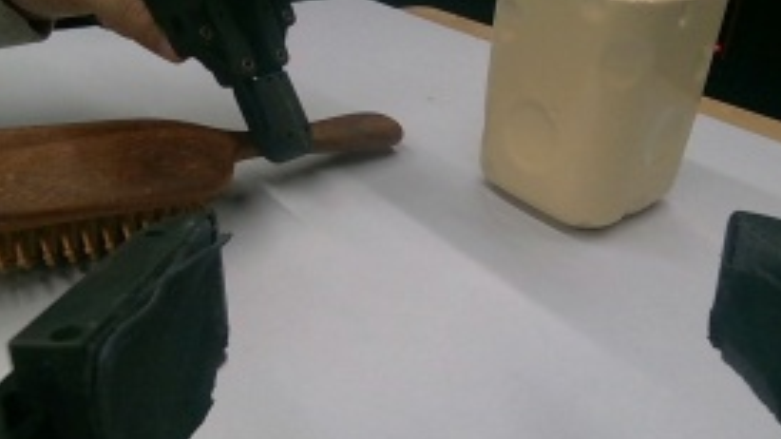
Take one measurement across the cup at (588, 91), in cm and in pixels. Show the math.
Real size ≈ 9.7 cm
Endpoints: (487, 71), (694, 112)
Size in pixels = √((694 - 487)² + (112 - 71)²) = 211 px
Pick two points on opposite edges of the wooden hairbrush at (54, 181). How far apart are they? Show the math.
Real size ≈ 5.6 cm
Endpoints: (50, 126), (61, 263)
Size in pixels = √((61 - 50)² + (263 - 126)²) = 137 px
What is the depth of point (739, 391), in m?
0.211
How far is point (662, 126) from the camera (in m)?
0.278
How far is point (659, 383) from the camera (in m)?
0.213
